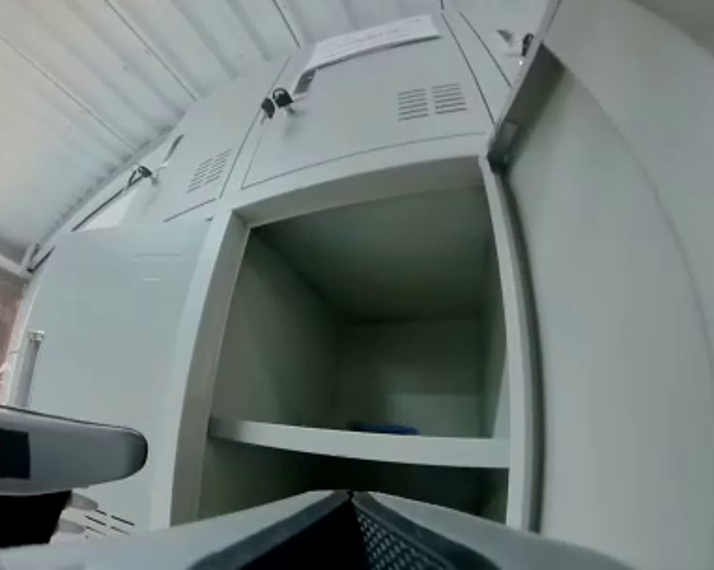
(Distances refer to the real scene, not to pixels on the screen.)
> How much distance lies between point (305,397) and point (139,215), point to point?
Roughly 41.0 cm.
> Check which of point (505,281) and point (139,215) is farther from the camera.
Point (139,215).
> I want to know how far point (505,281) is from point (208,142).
Roughly 47.4 cm.
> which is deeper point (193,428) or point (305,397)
Point (305,397).
